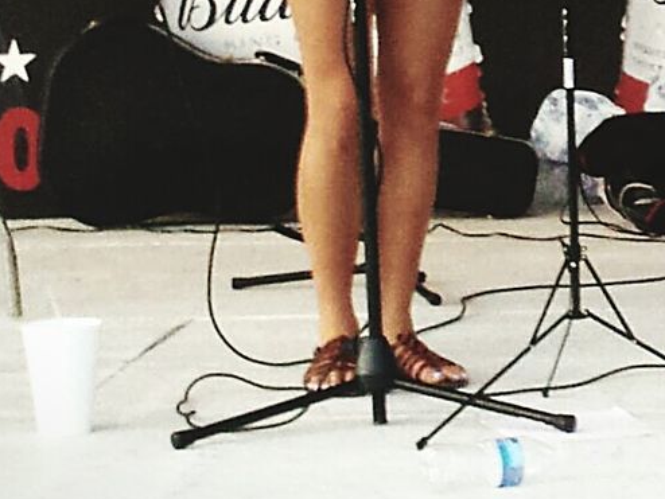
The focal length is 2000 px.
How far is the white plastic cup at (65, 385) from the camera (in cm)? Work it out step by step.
Edges: (61, 317), (61, 440)
True size ≈ 17.8 cm
Size in the image = 440 - 317 = 123 px
Depth = focal length × true size / size in the image = 2000 × 17.8 / 123 = 289.4 cm
